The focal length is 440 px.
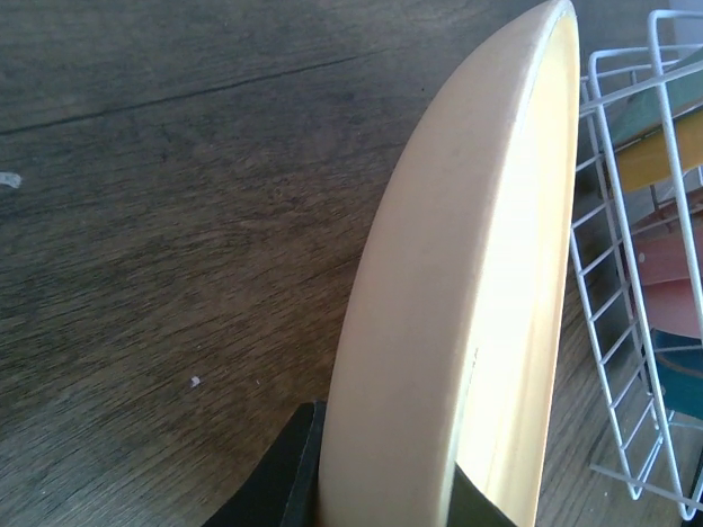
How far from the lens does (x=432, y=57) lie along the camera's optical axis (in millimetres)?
216

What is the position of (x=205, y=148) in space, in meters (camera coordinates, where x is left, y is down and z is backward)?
(0.045, -0.036, -0.137)

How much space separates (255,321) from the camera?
0.143 metres

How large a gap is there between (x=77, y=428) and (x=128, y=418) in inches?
0.47

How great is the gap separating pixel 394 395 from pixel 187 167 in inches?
4.12

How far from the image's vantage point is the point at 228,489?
0.435 feet

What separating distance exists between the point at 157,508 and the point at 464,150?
122 mm

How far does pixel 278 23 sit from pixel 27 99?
0.285ft

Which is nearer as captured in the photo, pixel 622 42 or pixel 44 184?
pixel 44 184

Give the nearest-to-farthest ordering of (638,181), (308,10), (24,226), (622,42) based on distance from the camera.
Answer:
(24,226), (308,10), (638,181), (622,42)

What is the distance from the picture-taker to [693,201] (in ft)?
0.826

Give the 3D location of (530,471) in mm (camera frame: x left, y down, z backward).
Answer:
(-76, 89, -186)

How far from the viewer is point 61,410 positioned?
107 mm

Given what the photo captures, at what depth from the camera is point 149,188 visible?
0.409 feet

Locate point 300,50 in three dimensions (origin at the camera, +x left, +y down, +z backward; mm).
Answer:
(19, -79, -164)

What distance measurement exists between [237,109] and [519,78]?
102mm

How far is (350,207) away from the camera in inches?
6.86

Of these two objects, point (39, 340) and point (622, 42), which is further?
point (622, 42)

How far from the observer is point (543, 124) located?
152 mm

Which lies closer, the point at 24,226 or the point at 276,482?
the point at 276,482

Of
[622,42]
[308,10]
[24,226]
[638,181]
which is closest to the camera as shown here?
[24,226]

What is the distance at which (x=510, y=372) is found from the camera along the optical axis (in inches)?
7.16

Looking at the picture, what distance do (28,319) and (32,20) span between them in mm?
74
